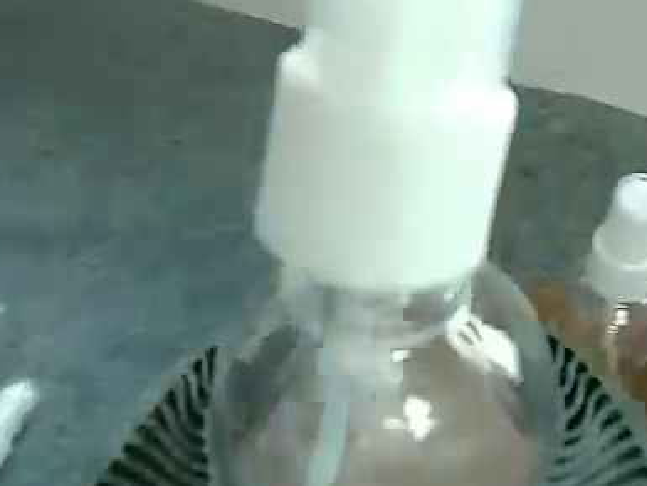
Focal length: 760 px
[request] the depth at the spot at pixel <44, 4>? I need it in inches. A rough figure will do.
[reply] 21 in
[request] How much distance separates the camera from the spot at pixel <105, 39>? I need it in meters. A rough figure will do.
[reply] 0.51 m
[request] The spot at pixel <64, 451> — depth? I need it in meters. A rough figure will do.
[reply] 0.34 m
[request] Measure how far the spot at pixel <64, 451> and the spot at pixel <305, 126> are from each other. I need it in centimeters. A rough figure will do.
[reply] 30 cm
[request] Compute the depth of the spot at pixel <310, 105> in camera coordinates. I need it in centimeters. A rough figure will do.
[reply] 7 cm
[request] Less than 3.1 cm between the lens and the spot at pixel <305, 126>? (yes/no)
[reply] No
